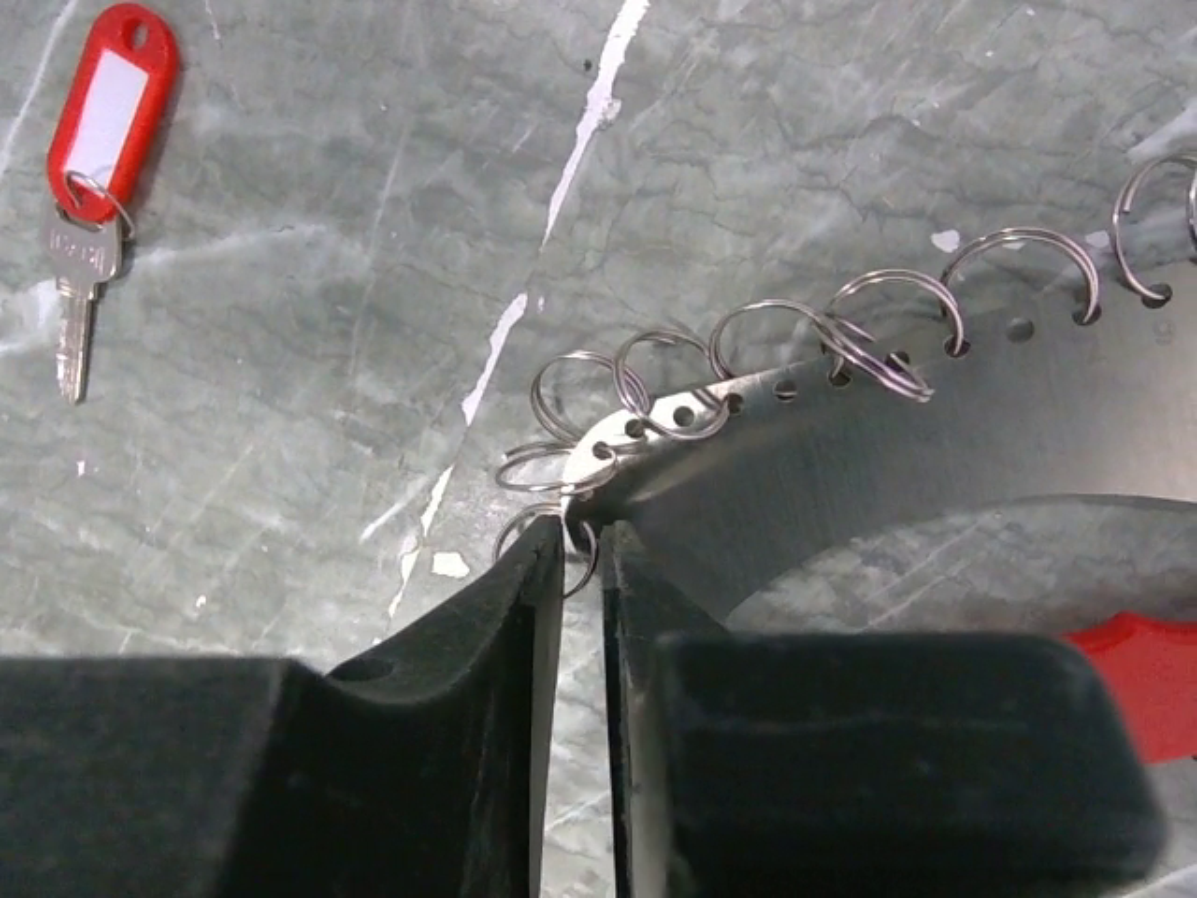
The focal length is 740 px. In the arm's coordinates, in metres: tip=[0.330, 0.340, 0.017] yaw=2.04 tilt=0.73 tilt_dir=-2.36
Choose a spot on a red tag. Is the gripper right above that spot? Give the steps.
Red tag: pixel (118, 98)
Where the gripper would land: (603, 520)
Gap right in the picture ≈ -0.110 m
Gap up in the picture ≈ 0.089 m
Picture right, in the arm's axes = (cos(yaw), sin(yaw)) = (cos(2.04), sin(2.04)) = (-0.452, 0.892)
Picture up, in the arm's axes = (-sin(yaw), cos(yaw)) = (-0.892, -0.452)
Move = gap right × picture right + gap up × picture up = -0.110 × (-0.452, 0.892) + 0.089 × (-0.892, -0.452) = (-0.030, -0.138) m
Goal = tip + move = (0.330, 0.340) + (-0.030, -0.138) = (0.300, 0.202) m
Length of the move = √((-0.030)² + (-0.138)²) = 0.141 m
Lined up (within 0.02 m)? 0.141 ≥ 0.02, so no
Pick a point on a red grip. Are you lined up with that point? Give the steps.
Red grip: pixel (1145, 659)
Where the gripper would land: (603, 520)
Gap right in the picture ≈ 0.101 m
Gap up in the picture ≈ -0.017 m
Picture right, in the arm's axes = (cos(yaw), sin(yaw)) = (cos(2.04), sin(2.04)) = (-0.452, 0.892)
Picture up, in the arm's axes = (-sin(yaw), cos(yaw)) = (-0.892, -0.452)
Move = gap right × picture right + gap up × picture up = 0.101 × (-0.452, 0.892) + (-0.017) × (-0.892, -0.452) = (-0.030, 0.098) m
Goal = tip + move = (0.330, 0.340) + (-0.030, 0.098) = (0.300, 0.438) m
Length of the move = √((-0.030)² + 0.098²) = 0.102 m
Lined up (within 0.02 m)? 0.102 ≥ 0.02, so no
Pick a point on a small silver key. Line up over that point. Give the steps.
Small silver key: pixel (85, 251)
Where the gripper would land: (603, 520)
Gap right in the picture ≈ -0.127 m
Gap up in the picture ≈ 0.057 m
Picture right, in the arm's axes = (cos(yaw), sin(yaw)) = (cos(2.04), sin(2.04)) = (-0.452, 0.892)
Picture up, in the arm's axes = (-sin(yaw), cos(yaw)) = (-0.892, -0.452)
Move = gap right × picture right + gap up × picture up = -0.127 × (-0.452, 0.892) + 0.057 × (-0.892, -0.452) = (0.007, -0.139) m
Goal = tip + move = (0.330, 0.340) + (0.007, -0.139) = (0.337, 0.201) m
Length of the move = √(0.007² + (-0.139)²) = 0.139 m
Lined up before the move (within 0.02 m)? 0.139 ≥ 0.02, so no
